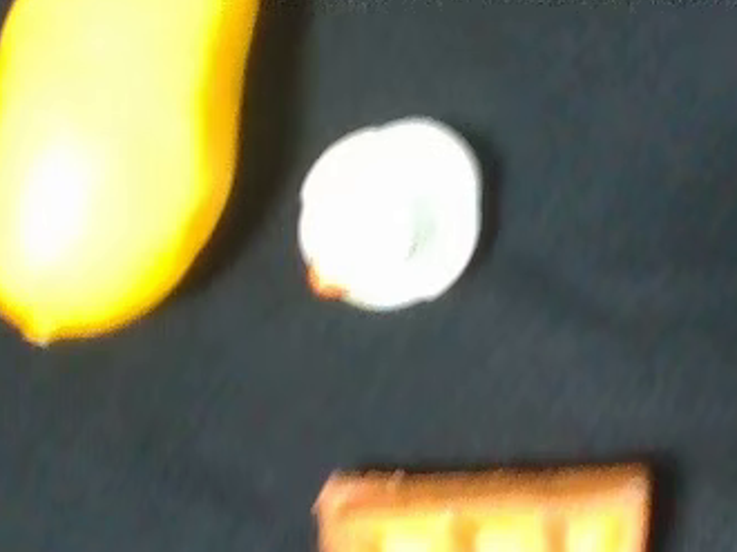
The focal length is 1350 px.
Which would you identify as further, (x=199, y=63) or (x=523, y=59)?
(x=523, y=59)

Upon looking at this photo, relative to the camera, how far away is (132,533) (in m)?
0.362

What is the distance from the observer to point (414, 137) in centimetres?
35.8

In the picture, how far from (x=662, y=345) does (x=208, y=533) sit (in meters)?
0.131

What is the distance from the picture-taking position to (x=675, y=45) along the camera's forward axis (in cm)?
36.9

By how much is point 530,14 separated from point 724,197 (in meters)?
0.072

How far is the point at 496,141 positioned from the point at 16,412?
14.9 centimetres

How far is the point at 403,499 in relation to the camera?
0.340 meters

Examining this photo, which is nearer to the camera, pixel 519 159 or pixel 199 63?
pixel 199 63

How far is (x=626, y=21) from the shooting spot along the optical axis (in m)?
0.371

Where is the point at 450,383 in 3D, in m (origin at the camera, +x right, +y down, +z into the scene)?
(0.022, 0.029, 0.361)

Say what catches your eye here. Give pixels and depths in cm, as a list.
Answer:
- mango [117, 103]: 32.2 cm

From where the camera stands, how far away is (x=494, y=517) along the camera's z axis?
0.335m

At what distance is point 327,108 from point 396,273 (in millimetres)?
58

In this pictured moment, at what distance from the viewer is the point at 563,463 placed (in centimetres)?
35.7

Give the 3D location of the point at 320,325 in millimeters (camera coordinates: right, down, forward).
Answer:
(-13, 13, 365)

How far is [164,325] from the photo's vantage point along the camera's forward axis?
1.205ft
